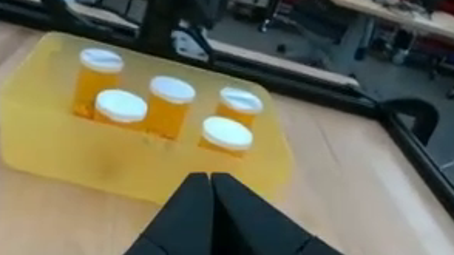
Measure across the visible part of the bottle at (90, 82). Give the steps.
Actual span ≈ 4.1 cm
Edges: (75, 80), (115, 86)
Span in the image = sqrt((115 - 75)^2 + (86 - 80)^2) = 40 px
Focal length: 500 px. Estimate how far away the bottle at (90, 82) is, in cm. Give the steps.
Depth = focal length * actual span / span in the image = 500 * 4.1 / 40 = 51.2 cm
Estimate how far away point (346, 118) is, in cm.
74.6
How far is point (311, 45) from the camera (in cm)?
385.3
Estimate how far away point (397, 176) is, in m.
0.605
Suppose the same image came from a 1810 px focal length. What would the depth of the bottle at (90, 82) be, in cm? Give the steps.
Depth = focal length * actual span / span in the image = 1810 * 4.1 / 40 = 185.5 cm
